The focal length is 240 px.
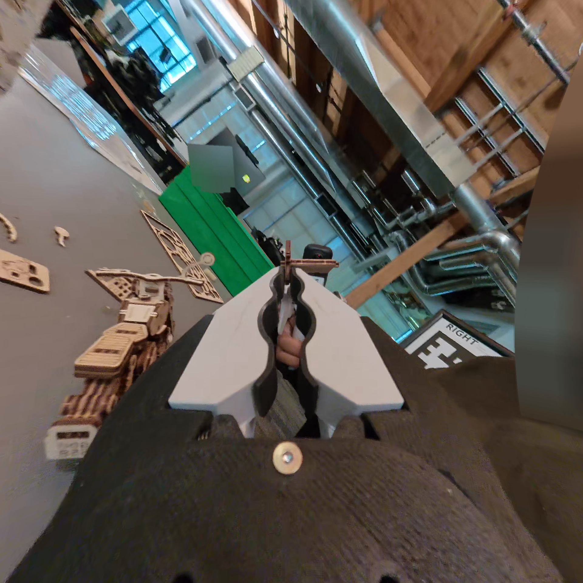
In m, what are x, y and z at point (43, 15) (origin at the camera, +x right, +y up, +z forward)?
(-0.263, 0.293, 0.259)

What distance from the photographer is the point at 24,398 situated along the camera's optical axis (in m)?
0.103

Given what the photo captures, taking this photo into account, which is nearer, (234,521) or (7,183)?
(234,521)

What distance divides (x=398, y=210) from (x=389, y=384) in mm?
5041

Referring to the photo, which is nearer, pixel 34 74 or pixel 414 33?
pixel 34 74

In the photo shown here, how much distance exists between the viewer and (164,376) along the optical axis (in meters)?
0.071

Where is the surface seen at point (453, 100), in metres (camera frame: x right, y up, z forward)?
(1.755, 2.074, 2.650)

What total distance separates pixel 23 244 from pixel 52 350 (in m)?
0.079

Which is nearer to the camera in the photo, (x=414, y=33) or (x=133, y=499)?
(x=133, y=499)

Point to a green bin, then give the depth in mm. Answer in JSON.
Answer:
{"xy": [214, 233], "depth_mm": 498}

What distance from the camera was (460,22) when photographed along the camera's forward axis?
2199 millimetres

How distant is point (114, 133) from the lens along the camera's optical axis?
0.566 m

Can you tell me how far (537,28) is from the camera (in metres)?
1.434

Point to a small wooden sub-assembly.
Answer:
[307,264]

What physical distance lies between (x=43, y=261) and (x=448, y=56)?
3.718 metres

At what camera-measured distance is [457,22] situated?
7.277 feet

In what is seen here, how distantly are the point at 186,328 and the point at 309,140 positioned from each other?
219.62 inches

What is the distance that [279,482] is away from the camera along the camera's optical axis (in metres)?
0.047

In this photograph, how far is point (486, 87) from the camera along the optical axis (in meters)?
2.360
